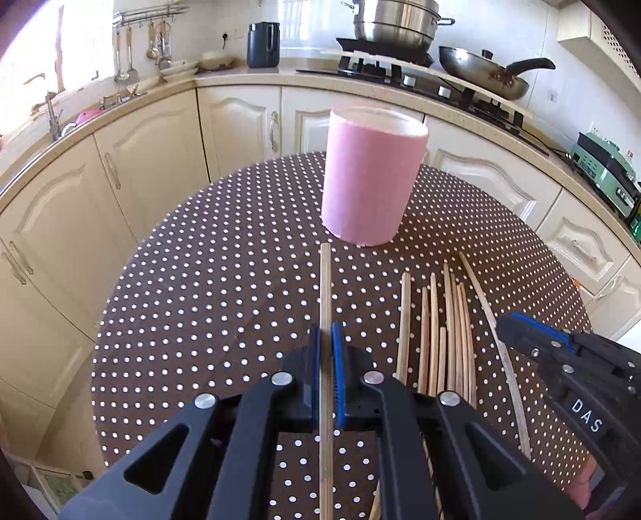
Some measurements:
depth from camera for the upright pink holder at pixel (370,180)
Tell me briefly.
Maybe 17.8 centimetres.
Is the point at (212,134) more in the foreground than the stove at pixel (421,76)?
No
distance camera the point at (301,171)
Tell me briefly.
Depth: 30.7 centimetres.
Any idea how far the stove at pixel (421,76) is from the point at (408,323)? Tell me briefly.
Just about 71.5 centimetres.
